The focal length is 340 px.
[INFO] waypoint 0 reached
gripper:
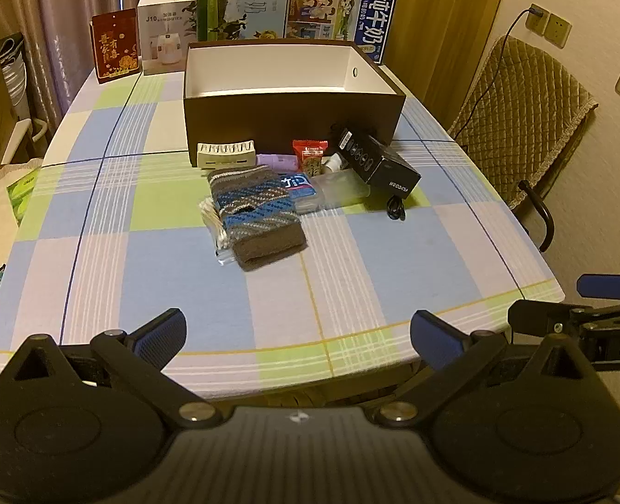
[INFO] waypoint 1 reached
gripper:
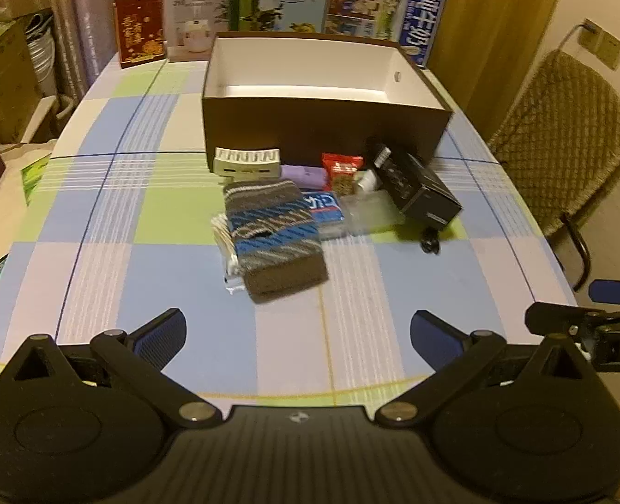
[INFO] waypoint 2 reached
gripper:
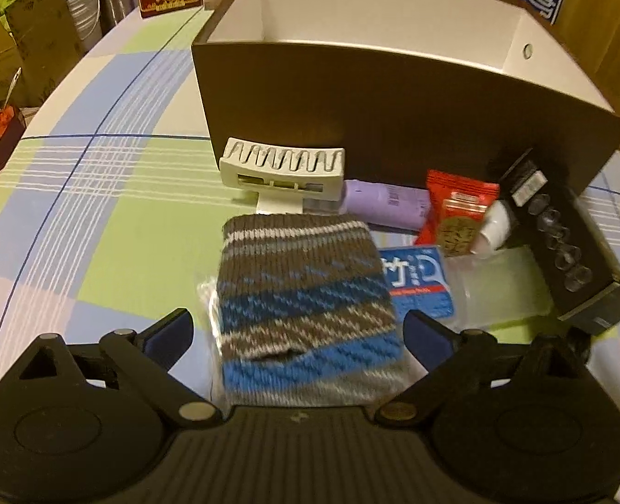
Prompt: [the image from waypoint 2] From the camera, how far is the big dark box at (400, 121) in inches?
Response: 8.3

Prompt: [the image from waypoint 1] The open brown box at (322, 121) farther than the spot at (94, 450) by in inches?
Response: 14.6

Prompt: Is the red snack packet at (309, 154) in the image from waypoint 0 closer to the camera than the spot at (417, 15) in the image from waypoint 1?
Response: Yep

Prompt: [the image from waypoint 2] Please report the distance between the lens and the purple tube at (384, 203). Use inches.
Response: 9.1

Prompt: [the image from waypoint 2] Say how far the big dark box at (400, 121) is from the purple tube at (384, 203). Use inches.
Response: 2.3

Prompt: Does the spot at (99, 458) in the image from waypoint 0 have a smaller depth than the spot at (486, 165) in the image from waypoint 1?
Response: Yep

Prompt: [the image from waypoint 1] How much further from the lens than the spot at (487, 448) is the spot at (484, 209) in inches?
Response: 17.3

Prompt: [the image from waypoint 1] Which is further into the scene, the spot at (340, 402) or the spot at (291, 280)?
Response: spot at (291, 280)

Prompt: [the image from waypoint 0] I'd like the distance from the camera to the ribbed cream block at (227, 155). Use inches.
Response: 18.3

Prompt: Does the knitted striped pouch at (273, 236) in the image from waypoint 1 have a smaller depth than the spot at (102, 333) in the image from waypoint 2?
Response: Nope

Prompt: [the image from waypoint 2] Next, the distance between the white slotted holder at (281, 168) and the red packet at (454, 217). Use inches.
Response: 4.6

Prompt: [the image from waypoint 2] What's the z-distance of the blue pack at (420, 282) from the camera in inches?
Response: 7.7

